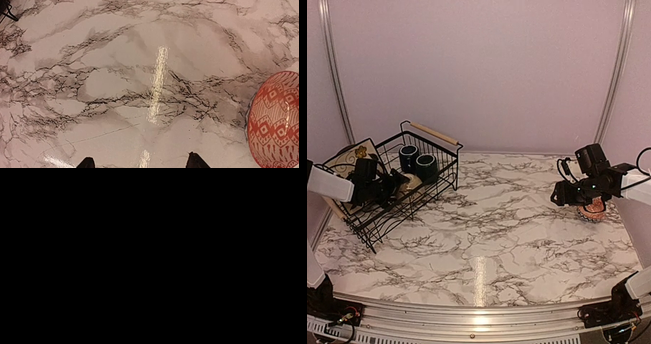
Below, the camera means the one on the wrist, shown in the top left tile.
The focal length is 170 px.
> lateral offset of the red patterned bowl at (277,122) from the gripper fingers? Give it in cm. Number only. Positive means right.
+11.3
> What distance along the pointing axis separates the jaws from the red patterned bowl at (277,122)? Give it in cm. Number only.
1.5
